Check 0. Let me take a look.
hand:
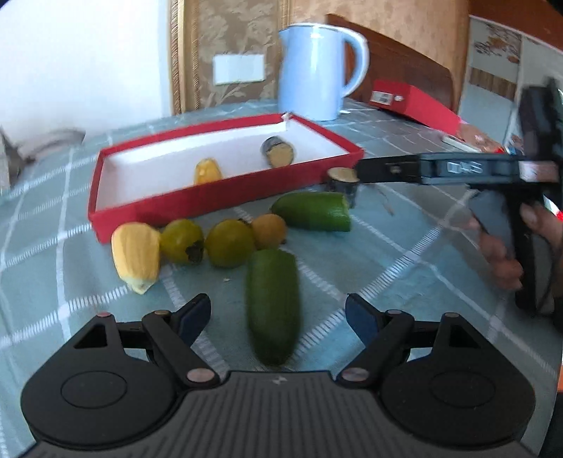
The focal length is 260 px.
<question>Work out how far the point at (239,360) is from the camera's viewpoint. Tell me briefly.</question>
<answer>0.137 m from the camera.</answer>
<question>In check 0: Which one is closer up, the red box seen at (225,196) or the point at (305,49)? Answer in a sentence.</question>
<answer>The red box seen at (225,196) is closer.</answer>
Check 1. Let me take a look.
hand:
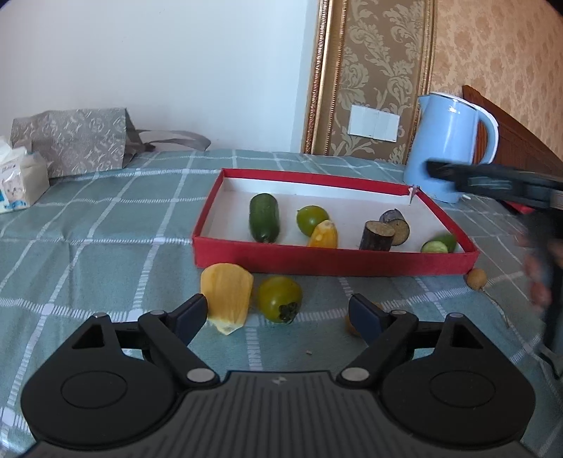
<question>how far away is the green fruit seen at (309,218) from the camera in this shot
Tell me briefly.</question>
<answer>About 0.278 m.</answer>
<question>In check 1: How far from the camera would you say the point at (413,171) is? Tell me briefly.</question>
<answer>Roughly 0.521 m from the viewpoint.</answer>
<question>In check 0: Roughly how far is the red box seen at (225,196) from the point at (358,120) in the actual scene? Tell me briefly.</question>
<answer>Somewhere around 0.494 m.</answer>
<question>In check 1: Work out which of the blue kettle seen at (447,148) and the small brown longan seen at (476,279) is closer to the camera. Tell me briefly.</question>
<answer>The small brown longan, by the look of it.</answer>
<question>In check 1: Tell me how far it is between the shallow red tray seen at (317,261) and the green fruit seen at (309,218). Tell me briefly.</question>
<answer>Just about 0.063 m.</answer>
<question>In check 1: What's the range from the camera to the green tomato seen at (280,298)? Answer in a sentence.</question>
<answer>It's roughly 0.175 m from the lens.</answer>
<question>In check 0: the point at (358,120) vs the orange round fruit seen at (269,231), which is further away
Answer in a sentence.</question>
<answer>It's the point at (358,120).</answer>
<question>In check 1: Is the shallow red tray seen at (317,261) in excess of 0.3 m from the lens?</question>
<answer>nope</answer>
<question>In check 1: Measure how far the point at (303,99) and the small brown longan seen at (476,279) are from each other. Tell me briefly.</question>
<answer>Roughly 0.619 m in a straight line.</answer>
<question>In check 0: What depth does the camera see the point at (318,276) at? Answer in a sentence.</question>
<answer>It's roughly 0.193 m from the lens.</answer>
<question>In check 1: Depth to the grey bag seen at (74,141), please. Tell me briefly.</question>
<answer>Around 0.361 m.</answer>
